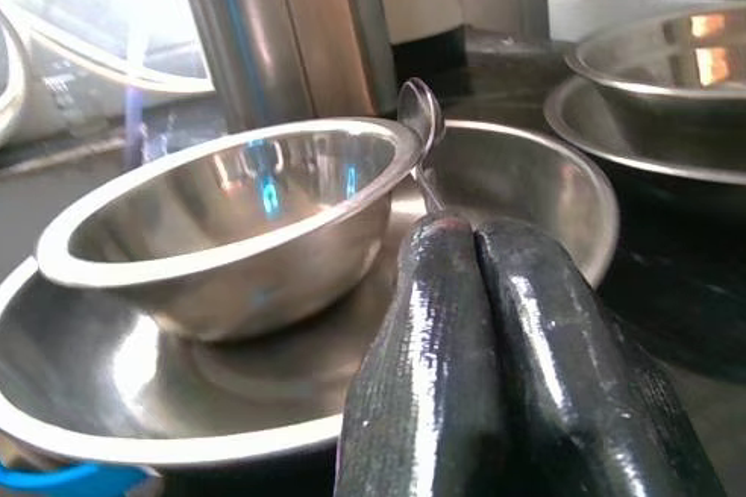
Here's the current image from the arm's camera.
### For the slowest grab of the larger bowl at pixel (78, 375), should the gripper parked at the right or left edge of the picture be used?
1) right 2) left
1) right

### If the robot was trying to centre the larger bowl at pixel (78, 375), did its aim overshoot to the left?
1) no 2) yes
1) no

